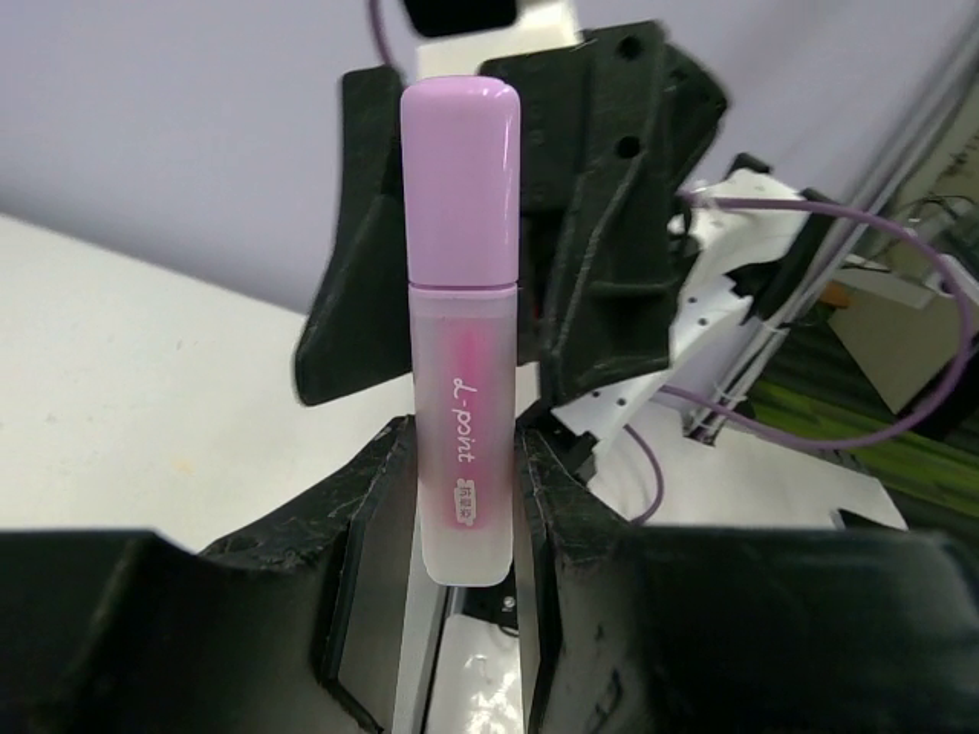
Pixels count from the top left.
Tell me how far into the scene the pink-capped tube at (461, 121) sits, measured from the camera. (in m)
0.115m
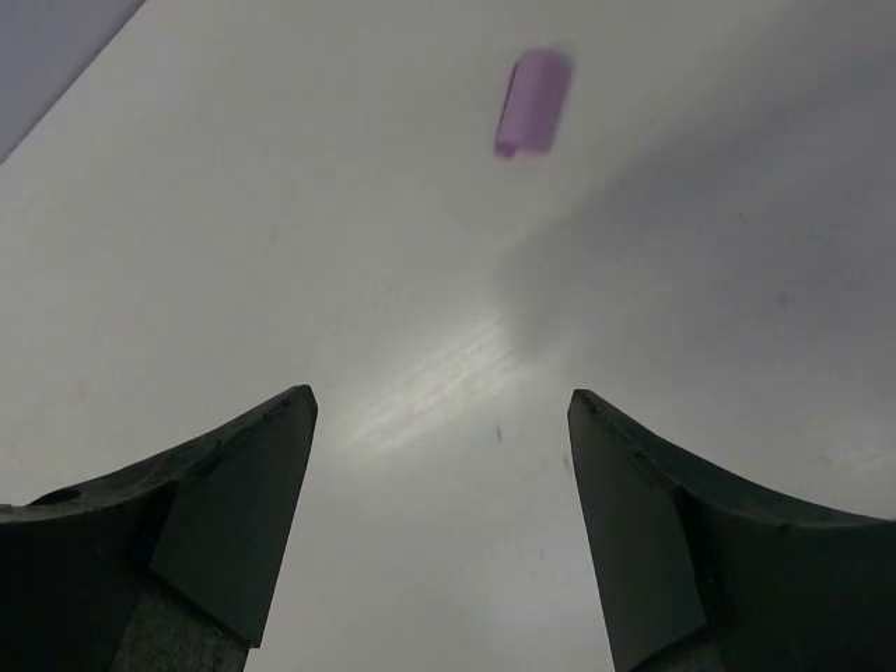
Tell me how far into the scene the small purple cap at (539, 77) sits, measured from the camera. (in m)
0.250m
